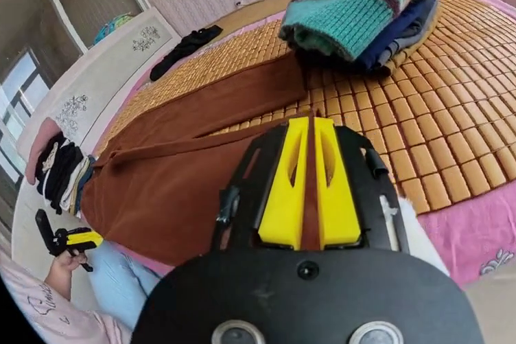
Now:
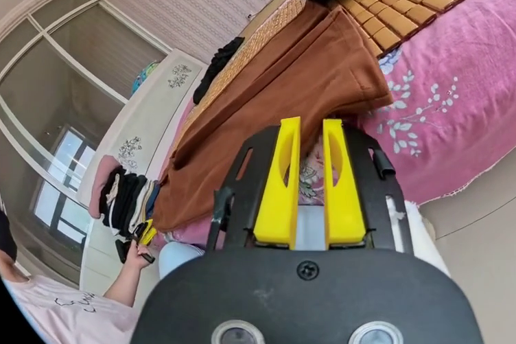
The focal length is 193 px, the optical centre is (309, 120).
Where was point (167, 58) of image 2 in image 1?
[142, 14]
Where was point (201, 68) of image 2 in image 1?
[170, 38]
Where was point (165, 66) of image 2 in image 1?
[136, 24]
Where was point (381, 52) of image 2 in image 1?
hidden
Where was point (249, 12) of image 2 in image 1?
out of view
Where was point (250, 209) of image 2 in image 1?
on the gripper
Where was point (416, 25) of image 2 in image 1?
hidden
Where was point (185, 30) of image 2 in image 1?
out of view
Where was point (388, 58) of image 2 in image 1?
hidden
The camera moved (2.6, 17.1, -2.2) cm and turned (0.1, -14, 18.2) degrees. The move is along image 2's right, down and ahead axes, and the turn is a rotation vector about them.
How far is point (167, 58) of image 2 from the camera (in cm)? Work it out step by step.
Same point in image 1: (142, 14)
Lens distortion: too large to triangulate
Estimated depth ≈ 179.9 cm
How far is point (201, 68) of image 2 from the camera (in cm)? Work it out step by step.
Same point in image 1: (170, 38)
Lens distortion: too large to triangulate
Estimated depth ≈ 208.6 cm
